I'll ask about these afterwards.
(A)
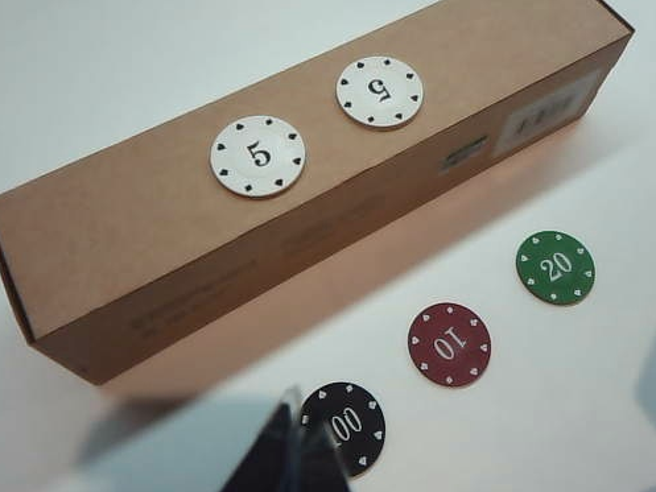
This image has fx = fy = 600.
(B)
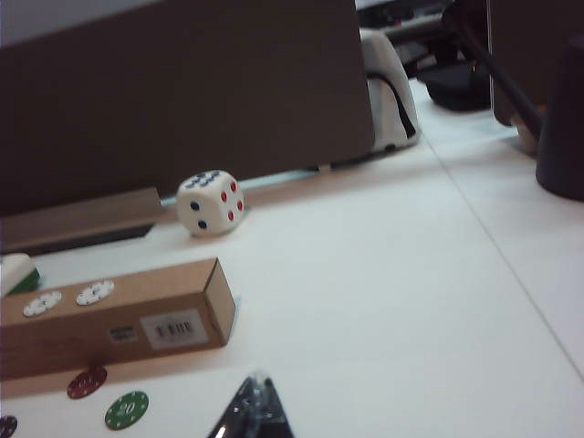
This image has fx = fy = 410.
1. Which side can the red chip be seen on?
left
